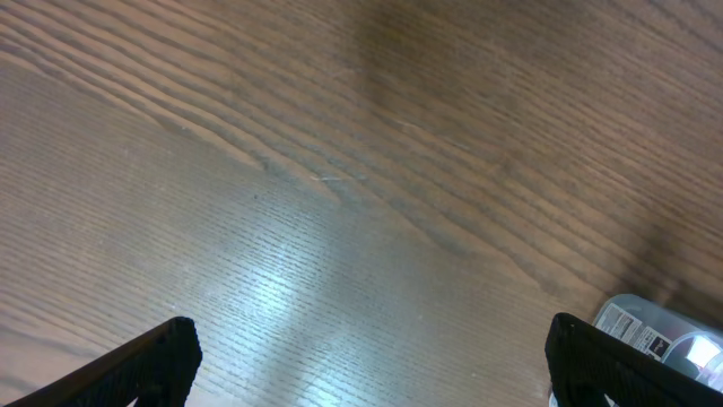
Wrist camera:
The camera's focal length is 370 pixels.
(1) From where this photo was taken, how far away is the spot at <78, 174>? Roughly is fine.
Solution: ~259 mm.
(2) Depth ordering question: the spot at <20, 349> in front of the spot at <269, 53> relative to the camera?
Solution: No.
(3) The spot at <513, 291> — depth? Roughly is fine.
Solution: ~272 mm.
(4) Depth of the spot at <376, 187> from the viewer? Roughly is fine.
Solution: ~259 mm.
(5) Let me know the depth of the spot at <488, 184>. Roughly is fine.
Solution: ~258 mm.
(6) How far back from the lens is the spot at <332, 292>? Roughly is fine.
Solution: ~272 mm.
